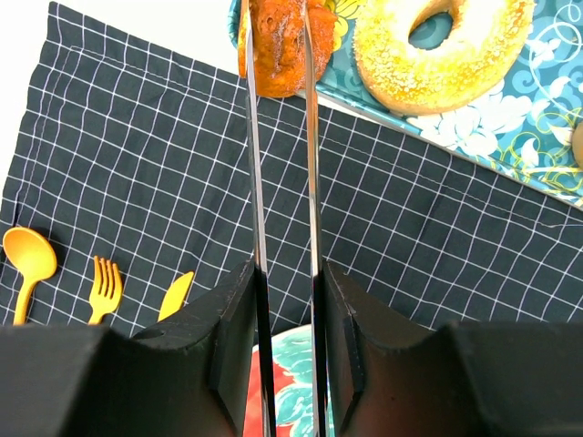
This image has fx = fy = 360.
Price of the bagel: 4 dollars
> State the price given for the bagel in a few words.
4 dollars
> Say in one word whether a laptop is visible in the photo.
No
> Which is nearer to us in this shot, point [229, 75] or the bread @ [281, 40]? Format: JSON
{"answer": "bread @ [281, 40]"}
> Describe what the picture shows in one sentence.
A gripper reaches over a dark cloth with a white grid toward food on a patterned blue tray, with toy-like cutlery lying to the left and part of a round, colourful plate below.
> What's the camera's distance to point [358, 299], in meters? Format: JSON
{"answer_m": 0.097}
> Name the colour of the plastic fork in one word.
Yellow
